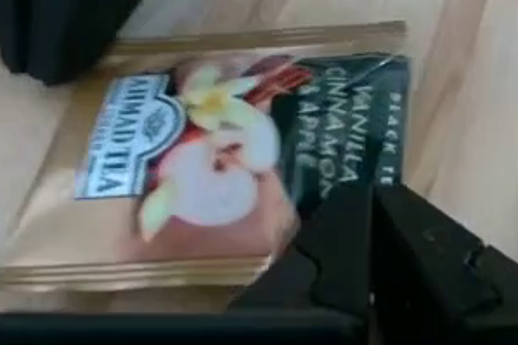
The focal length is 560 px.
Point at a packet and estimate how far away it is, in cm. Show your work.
Position in the image: (219, 123)
Edge pixels: (40, 172), (401, 148)
Apparent span = √((401 − 40)² + (172 − 148)²) = 362 px
Actual span ≈ 7.2 cm
Depth = focal length × actual span ÷ apparent span = 560 × 7.2 ÷ 362 = 11.1 cm
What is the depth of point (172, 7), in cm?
13.7
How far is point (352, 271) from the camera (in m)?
0.07
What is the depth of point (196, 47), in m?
0.13
